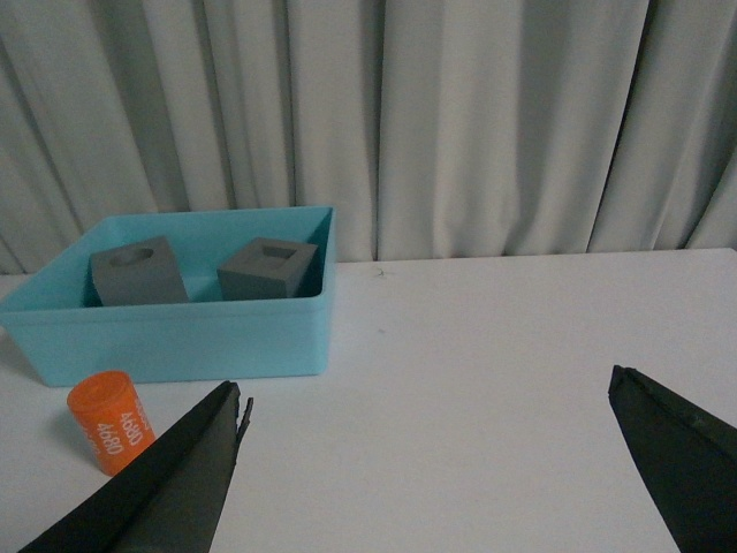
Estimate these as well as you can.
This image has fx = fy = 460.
[INFO] depth reading for the spot at <159, 112>: 590 mm.
[INFO] depth reading for the spot at <420, 304>: 604 mm.
[INFO] true distance the spot at <327, 440> to the spot at <638, 148>: 539 mm.
[INFO] the spot at <638, 148> depth (from camera): 599 mm.
[INFO] distance from camera to the spot at <661, 80>: 548 mm.
[INFO] the spot at <423, 461> depth: 396 mm.
[INFO] lens-to-spot at <327, 440> distance: 419 mm.
[INFO] camera-to-spot at <471, 23> distance: 530 mm.
